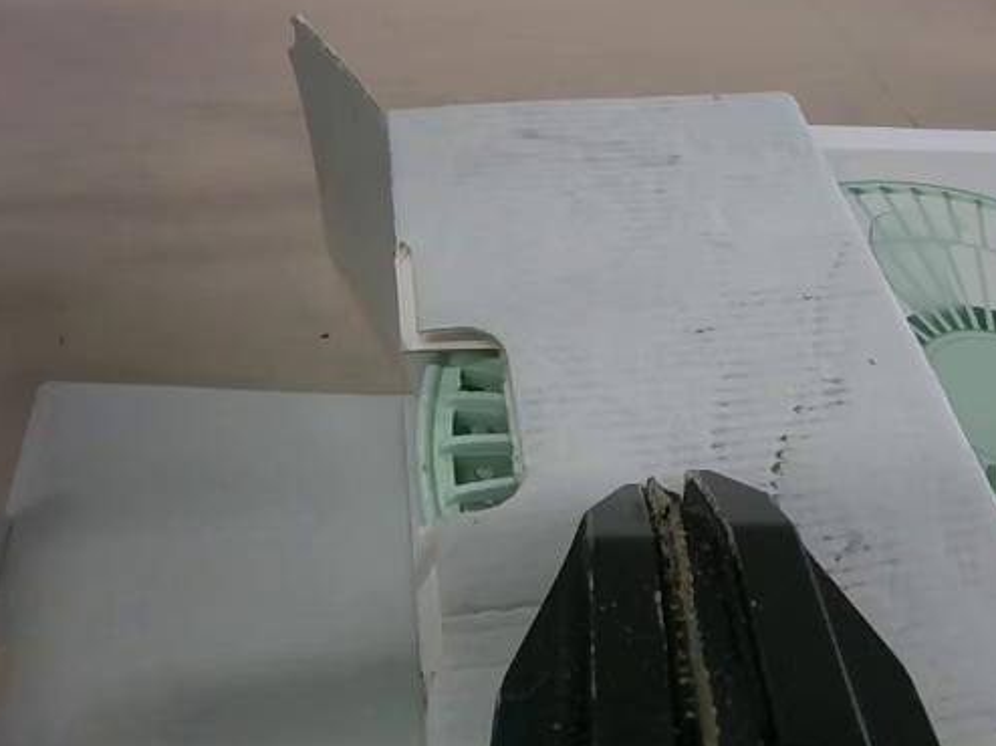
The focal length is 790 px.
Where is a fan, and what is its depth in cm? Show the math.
Position in the image: (462, 462)
Edges: (419, 438), (515, 433)
Size in pixels = √((515 - 419)² + (438 - 433)²) = 96 px
Actual size ≈ 1.4 cm
Depth = focal length · actual size / size in pixels = 790 · 1.4 / 96 = 11.5 cm
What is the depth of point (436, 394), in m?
0.114
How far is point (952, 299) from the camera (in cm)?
14.1
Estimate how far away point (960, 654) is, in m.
0.099
